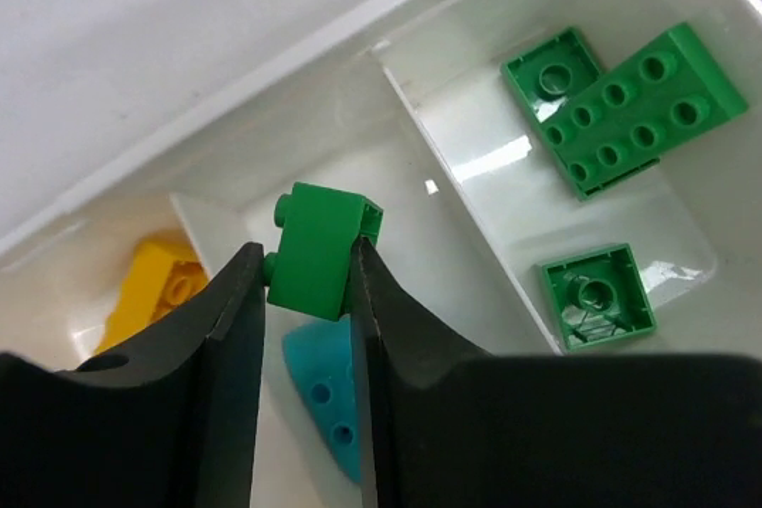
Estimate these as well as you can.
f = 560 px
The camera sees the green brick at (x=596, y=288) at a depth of 20cm.
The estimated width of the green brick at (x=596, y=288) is 3cm.
